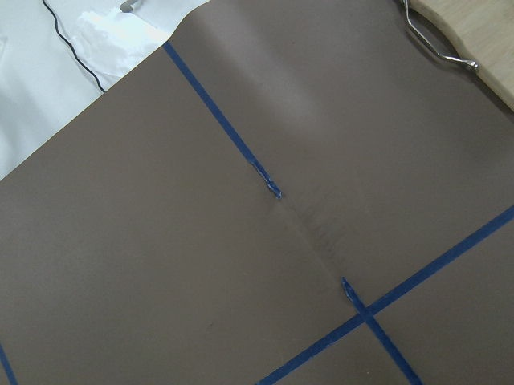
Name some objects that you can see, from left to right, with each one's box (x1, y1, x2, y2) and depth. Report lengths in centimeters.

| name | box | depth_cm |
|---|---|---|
| white plastic bag | [71, 8, 169, 89] | 61.9 |
| wooden cutting board | [410, 0, 514, 111] | 37.0 |

